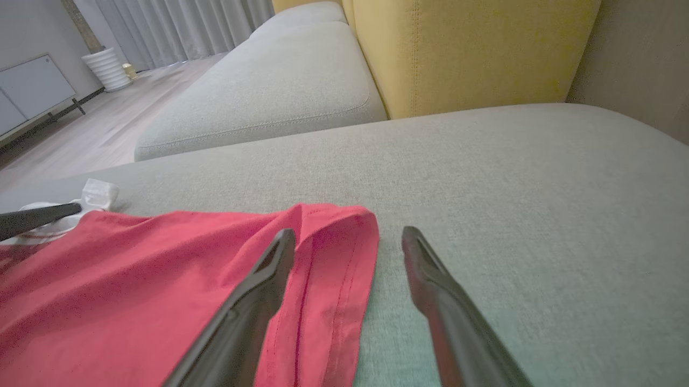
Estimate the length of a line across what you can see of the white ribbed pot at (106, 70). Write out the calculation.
Actual span ~ 27.1 cm
Endpoints: (96, 76), (120, 63)
Span in pixels = sqrt((120 - 96)**2 + (76 - 63)**2) = 27 px
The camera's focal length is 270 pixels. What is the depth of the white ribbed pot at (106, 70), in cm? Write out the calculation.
Depth = focal length * actual span / span in pixels = 270 * 27.1 / 27 = 271.0 cm
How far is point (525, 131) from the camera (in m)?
0.292
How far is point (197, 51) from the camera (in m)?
3.205
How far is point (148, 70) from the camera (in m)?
3.272
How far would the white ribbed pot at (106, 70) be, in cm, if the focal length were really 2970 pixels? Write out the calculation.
Depth = focal length * actual span / span in pixels = 2970 * 27.1 / 27 = 2981.0 cm
